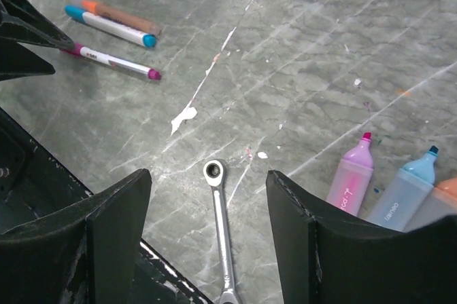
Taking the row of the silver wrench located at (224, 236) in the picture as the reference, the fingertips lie above it.
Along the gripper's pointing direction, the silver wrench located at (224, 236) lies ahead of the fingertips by 0.7in.
